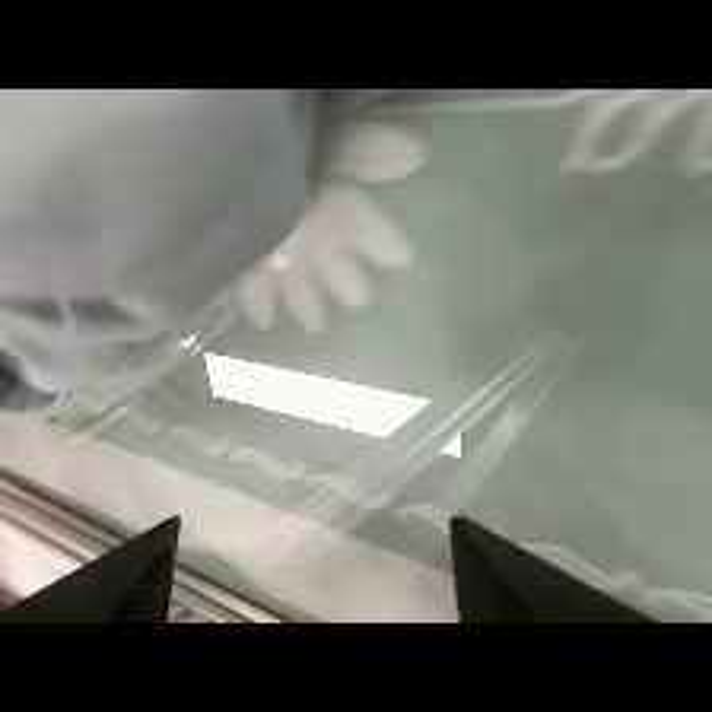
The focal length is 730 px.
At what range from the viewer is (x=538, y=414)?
20.0 centimetres

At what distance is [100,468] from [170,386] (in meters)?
0.111

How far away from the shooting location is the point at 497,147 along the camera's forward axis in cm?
17.0

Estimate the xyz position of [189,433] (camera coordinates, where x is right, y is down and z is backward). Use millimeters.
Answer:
(-54, 17, -325)

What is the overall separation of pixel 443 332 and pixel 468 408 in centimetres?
2.5

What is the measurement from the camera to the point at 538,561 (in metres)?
0.163

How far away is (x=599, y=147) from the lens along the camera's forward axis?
155 mm

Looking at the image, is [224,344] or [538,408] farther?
[224,344]

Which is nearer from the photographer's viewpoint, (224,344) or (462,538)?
(462,538)

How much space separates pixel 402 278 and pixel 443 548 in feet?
0.340

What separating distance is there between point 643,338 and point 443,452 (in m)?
0.077

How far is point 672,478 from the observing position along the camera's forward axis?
0.606 feet

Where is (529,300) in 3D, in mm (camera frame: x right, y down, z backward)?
(55, -24, -183)

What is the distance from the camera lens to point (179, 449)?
338mm

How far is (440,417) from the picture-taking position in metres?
0.224

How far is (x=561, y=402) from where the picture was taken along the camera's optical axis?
19.3 cm

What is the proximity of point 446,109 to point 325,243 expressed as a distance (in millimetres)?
57

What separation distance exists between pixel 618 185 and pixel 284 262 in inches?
4.16

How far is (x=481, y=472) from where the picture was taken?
225 mm

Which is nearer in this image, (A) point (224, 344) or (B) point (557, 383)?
(B) point (557, 383)

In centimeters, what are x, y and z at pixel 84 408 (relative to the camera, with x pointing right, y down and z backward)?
(-11.7, 0.7, -37.9)
